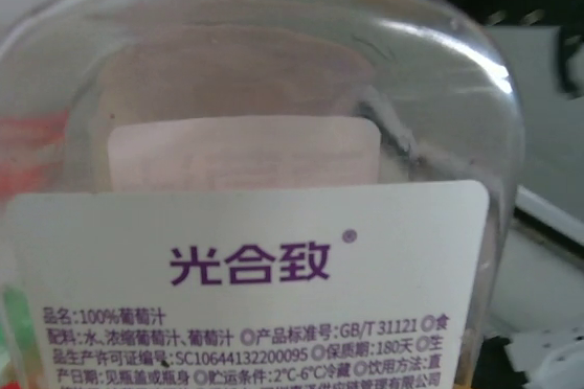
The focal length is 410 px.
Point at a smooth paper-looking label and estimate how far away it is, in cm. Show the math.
Location: (241, 342)
Edge pixels: (41, 350), (460, 337)
Apparent size = √((460 − 41)² + (350 − 337)²) = 419 px
Actual size ≈ 5.6 cm
Distance from the camera = focal length × actual size / apparent size = 410 × 5.6 / 419 = 5.5 cm
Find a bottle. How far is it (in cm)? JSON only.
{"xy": [243, 209], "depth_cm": 4.9}
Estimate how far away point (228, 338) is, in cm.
5.4
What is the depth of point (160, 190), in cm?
4.9
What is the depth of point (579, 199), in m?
0.665
